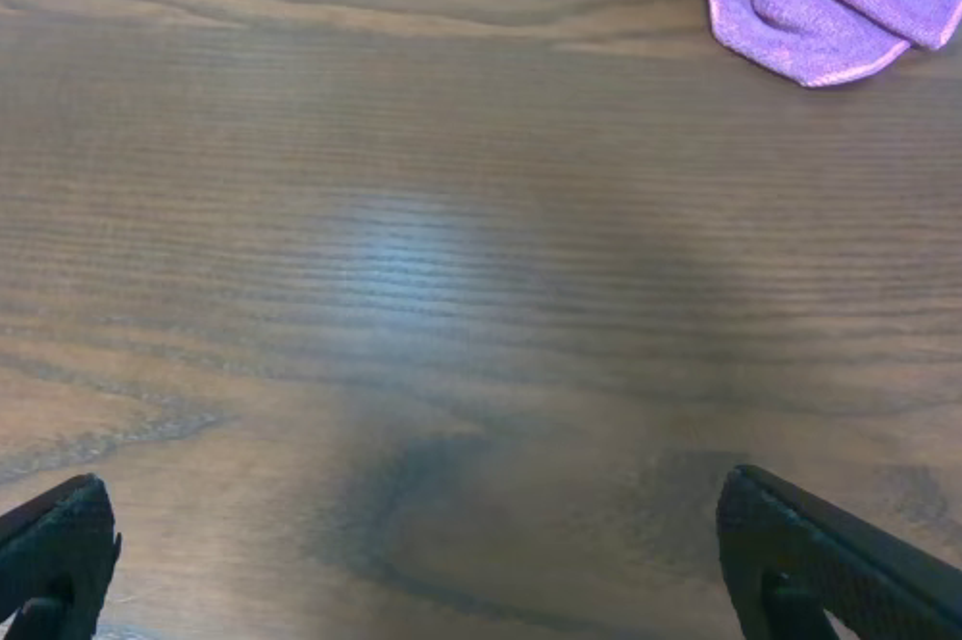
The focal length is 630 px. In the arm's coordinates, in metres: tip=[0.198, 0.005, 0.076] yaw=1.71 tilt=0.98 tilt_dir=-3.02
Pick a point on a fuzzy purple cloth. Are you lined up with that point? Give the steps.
Fuzzy purple cloth: at (820, 8)
Where the gripper would land if lowered vertically: (393, 586)
Gap right in the image: about 0.183 m
Gap up in the image: about 0.228 m
Image right, in the arm's axes = (cos(yaw), sin(yaw)) = (cos(1.71), sin(1.71)) = (-0.139, 0.990)
Image up, in the arm's axes = (-sin(yaw), cos(yaw)) = (-0.990, -0.139)
Move = gap right * image right + gap up * image up = 0.183 * (-0.139, 0.990) + 0.228 * (-0.990, -0.139) = (-0.251, 0.149) m
Target = tip + move = (0.198, 0.005) + (-0.251, 0.149) = (-0.053, 0.154) m
Length of the move = sqrt((-0.251)^2 + 0.149^2) = 0.292 m
Lined up (within 0.02 m)? 0.292 >= 0.02, so no
